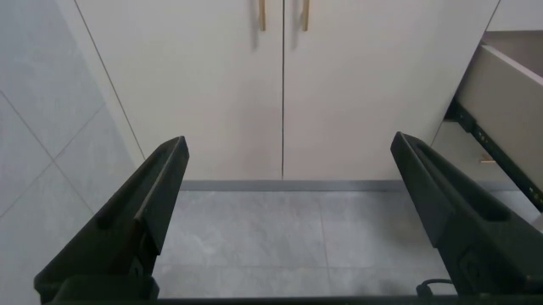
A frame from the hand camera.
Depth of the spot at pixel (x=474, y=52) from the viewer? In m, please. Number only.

0.610

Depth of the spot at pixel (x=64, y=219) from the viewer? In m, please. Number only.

0.568

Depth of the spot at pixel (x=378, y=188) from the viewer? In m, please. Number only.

0.988

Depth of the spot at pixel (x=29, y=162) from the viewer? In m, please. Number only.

0.487

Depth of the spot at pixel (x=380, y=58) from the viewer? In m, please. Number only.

0.607

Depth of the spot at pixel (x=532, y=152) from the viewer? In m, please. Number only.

0.477

